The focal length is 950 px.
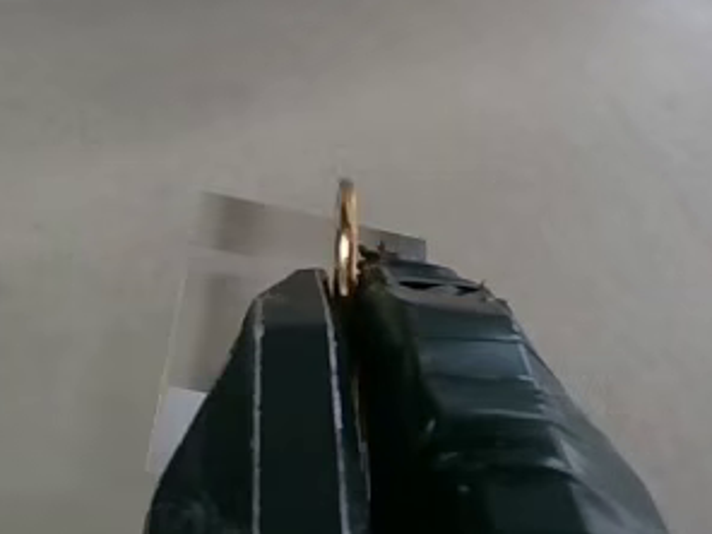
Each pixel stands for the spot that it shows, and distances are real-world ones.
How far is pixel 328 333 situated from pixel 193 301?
0.063m

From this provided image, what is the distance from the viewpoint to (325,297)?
8.8cm

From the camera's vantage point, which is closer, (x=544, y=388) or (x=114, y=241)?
(x=544, y=388)

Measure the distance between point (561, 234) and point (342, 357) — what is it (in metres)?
0.086

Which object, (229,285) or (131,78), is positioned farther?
(131,78)

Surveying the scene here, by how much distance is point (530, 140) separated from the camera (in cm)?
17.1

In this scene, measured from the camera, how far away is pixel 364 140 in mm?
167

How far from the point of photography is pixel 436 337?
77 mm

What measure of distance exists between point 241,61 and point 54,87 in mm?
36

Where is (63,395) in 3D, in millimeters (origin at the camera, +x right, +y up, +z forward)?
(-40, -18, 127)

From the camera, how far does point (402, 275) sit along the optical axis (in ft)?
0.302

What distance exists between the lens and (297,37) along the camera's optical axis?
0.187 metres

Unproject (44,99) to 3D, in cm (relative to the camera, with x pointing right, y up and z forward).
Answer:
(-5.7, 3.0, 16.8)

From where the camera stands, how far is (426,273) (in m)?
0.093

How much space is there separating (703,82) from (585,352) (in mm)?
75

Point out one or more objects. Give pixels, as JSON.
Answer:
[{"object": "coin", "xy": [347, 229]}]

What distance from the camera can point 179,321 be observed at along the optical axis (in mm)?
137

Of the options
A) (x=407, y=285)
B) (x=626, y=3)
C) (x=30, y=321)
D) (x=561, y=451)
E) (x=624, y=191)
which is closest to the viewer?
(x=561, y=451)
